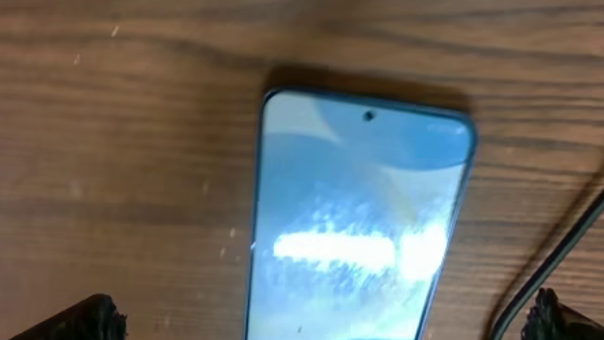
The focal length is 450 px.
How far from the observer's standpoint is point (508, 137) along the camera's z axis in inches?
6.08

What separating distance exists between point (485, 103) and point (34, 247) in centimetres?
19.9

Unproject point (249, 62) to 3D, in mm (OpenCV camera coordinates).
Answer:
(-18, -38, 157)

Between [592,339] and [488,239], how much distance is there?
0.101 meters

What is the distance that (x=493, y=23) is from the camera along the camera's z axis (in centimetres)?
14.0

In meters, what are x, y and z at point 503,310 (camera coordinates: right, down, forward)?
(0.086, 0.060, 0.186)

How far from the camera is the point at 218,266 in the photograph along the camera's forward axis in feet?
0.643

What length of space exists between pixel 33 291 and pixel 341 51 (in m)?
0.183

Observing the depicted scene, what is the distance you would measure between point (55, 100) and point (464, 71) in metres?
0.151

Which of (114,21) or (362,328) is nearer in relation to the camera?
(114,21)

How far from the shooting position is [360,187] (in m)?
0.161

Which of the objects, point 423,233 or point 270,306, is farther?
point 270,306

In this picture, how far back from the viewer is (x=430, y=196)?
0.158 m

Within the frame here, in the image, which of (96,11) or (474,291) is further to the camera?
(474,291)

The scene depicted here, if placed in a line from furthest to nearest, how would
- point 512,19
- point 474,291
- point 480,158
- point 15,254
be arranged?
point 15,254 → point 474,291 → point 480,158 → point 512,19

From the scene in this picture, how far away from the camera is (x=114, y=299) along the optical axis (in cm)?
21.3

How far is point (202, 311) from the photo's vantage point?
20.9 cm

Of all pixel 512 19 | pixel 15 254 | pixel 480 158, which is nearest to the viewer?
pixel 512 19

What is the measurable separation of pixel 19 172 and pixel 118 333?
4.83 inches

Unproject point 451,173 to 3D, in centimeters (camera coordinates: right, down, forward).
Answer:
(5.3, 0.1, 15.4)

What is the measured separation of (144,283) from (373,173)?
119 mm

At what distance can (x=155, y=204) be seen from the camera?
187 millimetres

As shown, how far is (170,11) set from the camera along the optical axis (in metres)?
0.153
